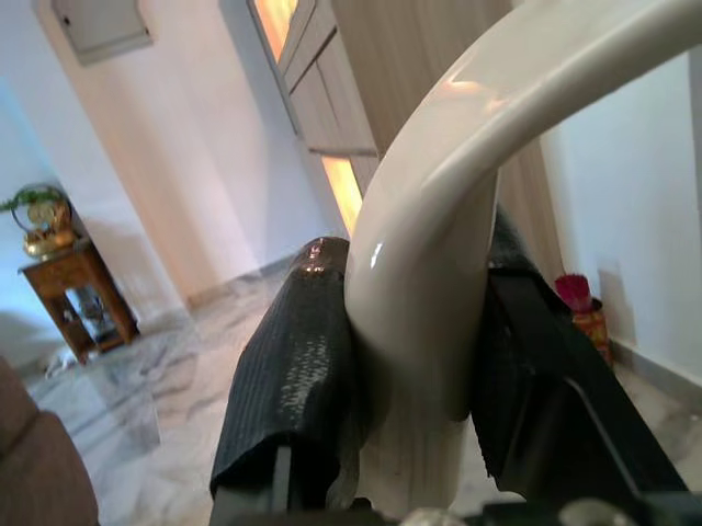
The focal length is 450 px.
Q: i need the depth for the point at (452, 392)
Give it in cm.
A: Around 7.2 centimeters.
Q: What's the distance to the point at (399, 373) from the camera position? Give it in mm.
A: Around 68 millimeters.
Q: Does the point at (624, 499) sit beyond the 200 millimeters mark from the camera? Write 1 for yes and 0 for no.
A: 0
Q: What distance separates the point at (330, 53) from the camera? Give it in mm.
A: Around 1147 millimeters.
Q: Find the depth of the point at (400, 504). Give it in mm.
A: Around 84 millimeters.
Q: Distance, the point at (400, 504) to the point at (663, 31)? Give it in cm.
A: Around 9.0 centimeters.
